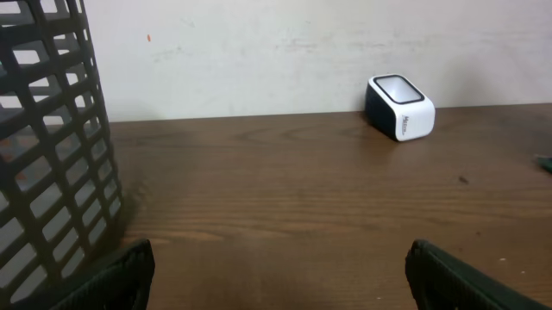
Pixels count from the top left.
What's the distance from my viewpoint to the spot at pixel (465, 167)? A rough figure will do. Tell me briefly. Depth: 43 centimeters.
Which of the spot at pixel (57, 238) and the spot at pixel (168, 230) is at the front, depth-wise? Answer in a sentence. The spot at pixel (57, 238) is the nearer one.
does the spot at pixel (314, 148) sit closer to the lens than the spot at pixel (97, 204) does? no
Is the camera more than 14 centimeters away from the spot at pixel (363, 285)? yes
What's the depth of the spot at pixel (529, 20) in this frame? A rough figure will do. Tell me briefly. 56 centimeters, roughly.
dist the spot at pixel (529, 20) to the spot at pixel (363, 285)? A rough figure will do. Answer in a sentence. They're about 65 centimeters apart.
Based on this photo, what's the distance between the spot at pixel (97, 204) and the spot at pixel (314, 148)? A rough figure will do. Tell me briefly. Straight line: 34 centimeters.
